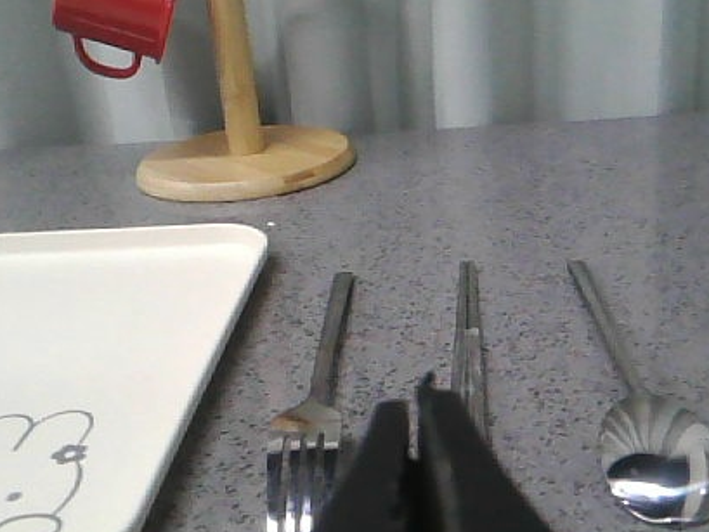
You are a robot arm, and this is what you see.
<question>What's the distance to the spot at pixel column 567, row 307 from the camera position?</question>
<answer>372 millimetres</answer>
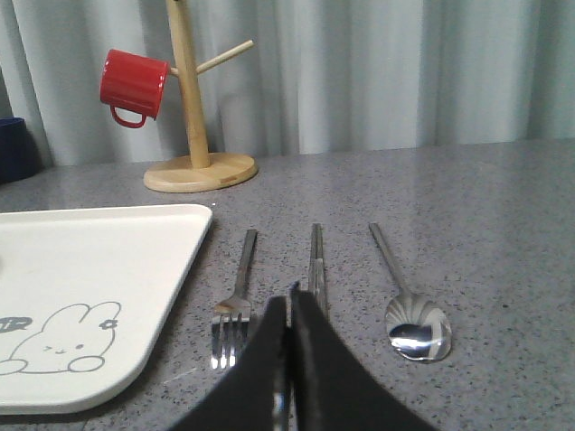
<question>What's the distance to the spot at pixel column 406, row 251 from the camera position?</question>
<answer>367 millimetres</answer>
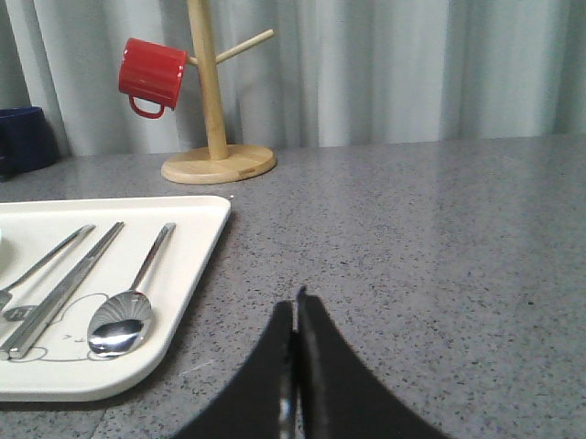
<question>What's the distance to the spot at pixel column 404, row 222 from the camera position?</question>
<answer>407 millimetres</answer>
